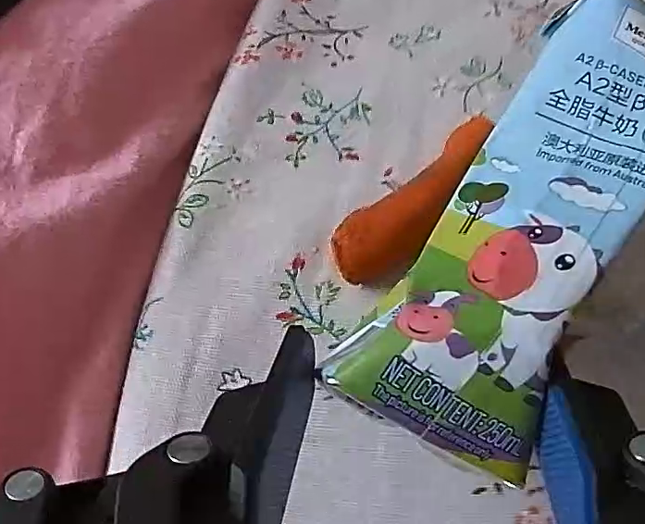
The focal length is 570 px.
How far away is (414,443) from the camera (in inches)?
6.23

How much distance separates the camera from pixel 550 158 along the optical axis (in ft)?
0.370

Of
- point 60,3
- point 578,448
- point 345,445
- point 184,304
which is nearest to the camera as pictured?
point 578,448

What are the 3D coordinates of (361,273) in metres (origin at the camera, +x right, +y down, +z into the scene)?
(0.012, 0.004, 0.176)

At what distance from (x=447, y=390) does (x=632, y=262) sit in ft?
0.362

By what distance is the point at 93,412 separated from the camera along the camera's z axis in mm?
167

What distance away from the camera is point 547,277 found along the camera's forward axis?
0.104 metres

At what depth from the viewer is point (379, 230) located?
0.173 meters

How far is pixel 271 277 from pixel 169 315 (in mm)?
36

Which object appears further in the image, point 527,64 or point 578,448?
point 527,64

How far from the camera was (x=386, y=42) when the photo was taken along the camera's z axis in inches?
9.07

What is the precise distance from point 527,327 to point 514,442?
0.88 inches

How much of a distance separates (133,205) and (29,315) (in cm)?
5.4

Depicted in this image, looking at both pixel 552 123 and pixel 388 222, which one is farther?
pixel 388 222

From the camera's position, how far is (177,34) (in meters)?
0.219

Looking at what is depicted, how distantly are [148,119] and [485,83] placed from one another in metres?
0.135

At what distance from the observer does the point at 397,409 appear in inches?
4.13

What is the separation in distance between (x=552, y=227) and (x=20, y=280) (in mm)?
156

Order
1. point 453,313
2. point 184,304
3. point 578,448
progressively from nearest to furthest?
point 578,448 < point 453,313 < point 184,304

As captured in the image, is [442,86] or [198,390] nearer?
[198,390]

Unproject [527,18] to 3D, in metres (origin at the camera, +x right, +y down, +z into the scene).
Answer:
(0.092, -0.111, 0.232)

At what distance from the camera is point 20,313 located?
16.4 centimetres

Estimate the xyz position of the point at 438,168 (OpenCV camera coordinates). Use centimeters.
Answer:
(3.8, -3.1, 18.4)
